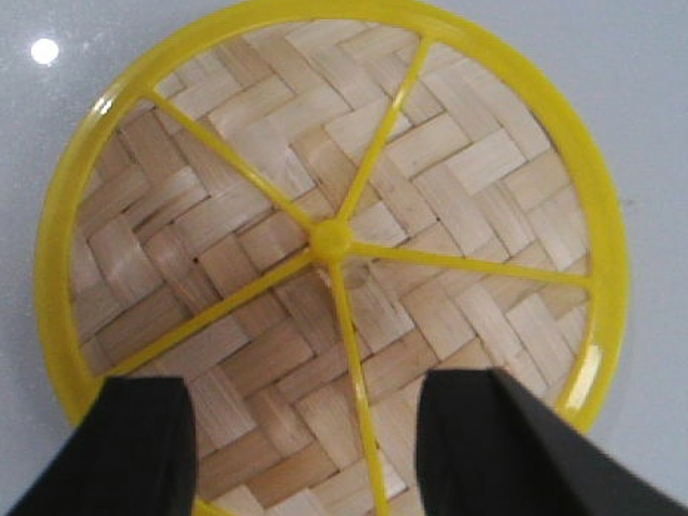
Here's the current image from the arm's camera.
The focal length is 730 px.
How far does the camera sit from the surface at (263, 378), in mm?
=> 249 millimetres
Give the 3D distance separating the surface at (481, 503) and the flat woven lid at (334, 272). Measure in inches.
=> 6.4 inches
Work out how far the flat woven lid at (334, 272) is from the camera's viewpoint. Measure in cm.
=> 24.8 centimetres
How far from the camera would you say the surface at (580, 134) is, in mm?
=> 284 millimetres
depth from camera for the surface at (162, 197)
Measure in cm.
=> 26.0 centimetres
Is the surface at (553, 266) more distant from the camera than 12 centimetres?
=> yes
